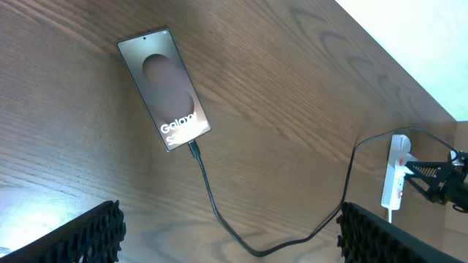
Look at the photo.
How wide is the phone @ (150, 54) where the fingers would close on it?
75 mm

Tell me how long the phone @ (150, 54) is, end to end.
162 mm

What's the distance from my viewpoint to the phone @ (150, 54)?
329 mm

